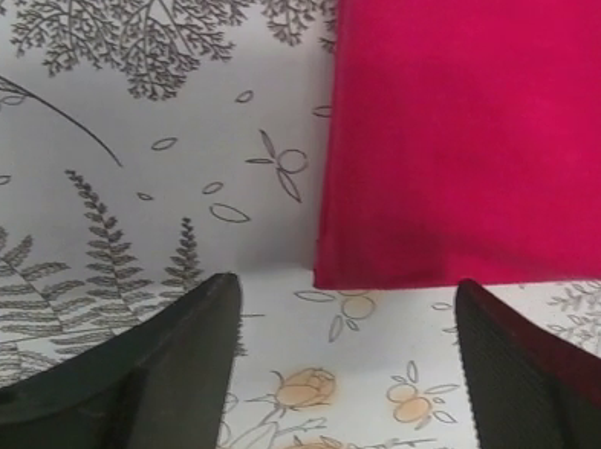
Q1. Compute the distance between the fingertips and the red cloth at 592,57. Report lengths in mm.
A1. 79

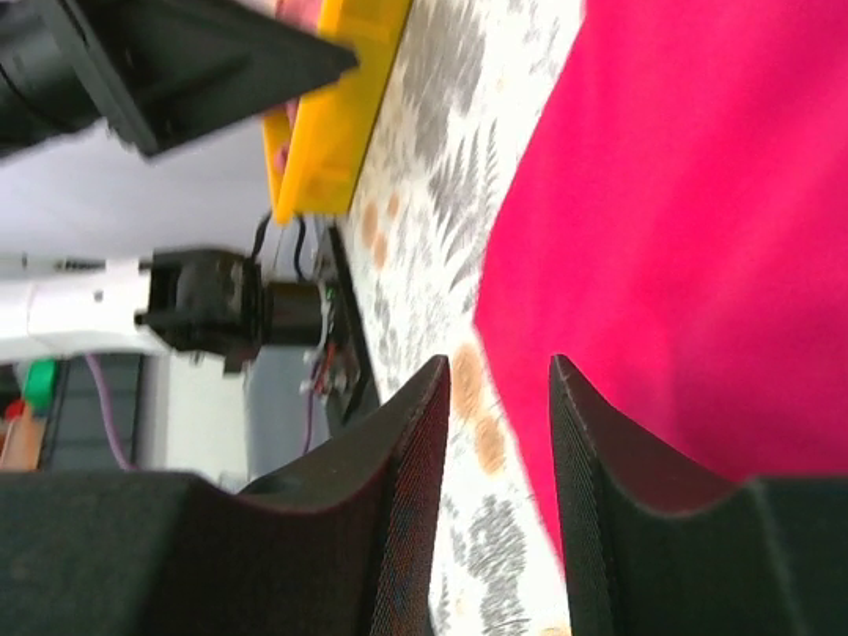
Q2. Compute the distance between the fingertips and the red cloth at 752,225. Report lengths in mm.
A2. 71

